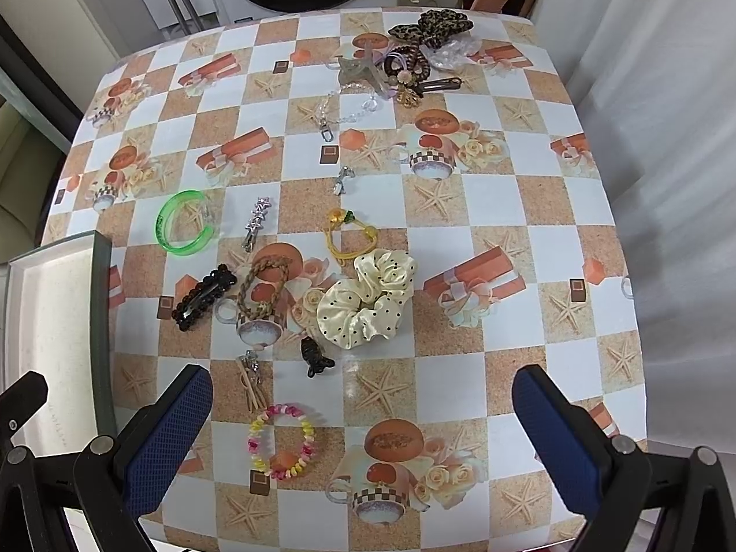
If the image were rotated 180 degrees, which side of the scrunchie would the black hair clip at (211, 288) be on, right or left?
right
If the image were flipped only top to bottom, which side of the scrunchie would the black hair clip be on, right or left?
left
